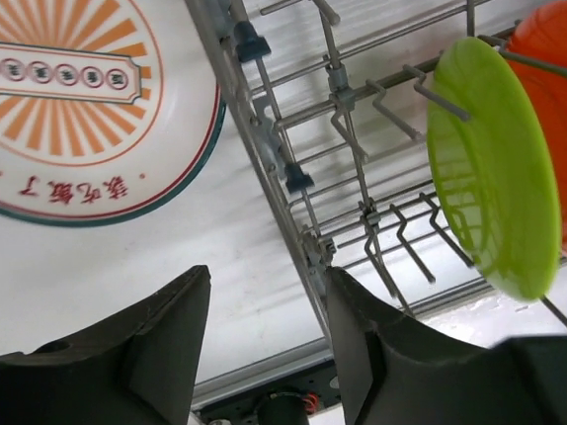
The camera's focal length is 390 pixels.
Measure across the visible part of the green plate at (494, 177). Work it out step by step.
True size ≈ 13.6 cm
Edge pixels: (462, 40), (522, 299)
Apparent size = √((522 − 462)² + (299 − 40)²) = 266 px
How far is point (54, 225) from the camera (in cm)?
26.4
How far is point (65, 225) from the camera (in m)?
0.266
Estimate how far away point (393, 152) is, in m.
0.324
